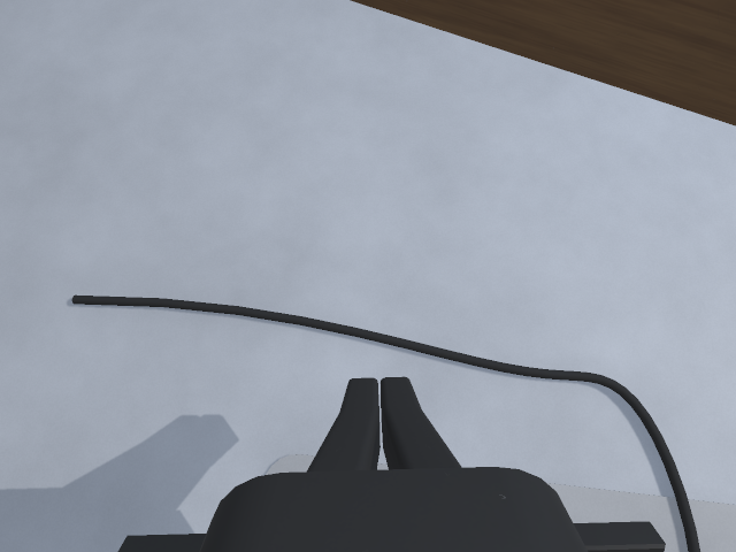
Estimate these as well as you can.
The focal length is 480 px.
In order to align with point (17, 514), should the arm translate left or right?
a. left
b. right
a
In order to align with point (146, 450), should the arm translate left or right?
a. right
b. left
b
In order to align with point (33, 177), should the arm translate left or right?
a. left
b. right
a
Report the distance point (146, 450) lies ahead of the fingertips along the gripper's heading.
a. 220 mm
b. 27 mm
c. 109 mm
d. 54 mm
d
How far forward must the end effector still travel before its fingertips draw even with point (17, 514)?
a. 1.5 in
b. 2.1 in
a
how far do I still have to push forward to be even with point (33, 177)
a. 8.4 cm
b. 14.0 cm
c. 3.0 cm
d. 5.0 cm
b
